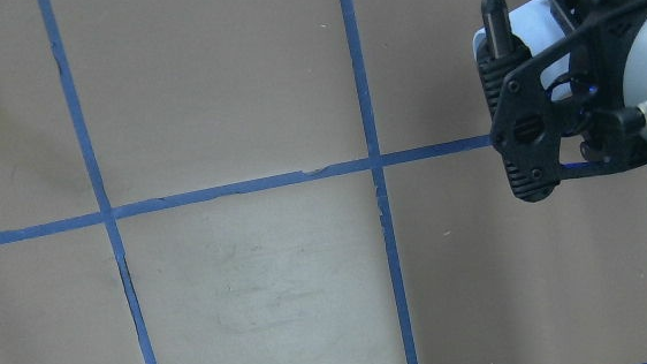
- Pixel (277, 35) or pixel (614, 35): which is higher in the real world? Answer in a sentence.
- Pixel (614, 35) is higher.
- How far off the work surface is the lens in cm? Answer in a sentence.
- It's 47.1 centimeters up.
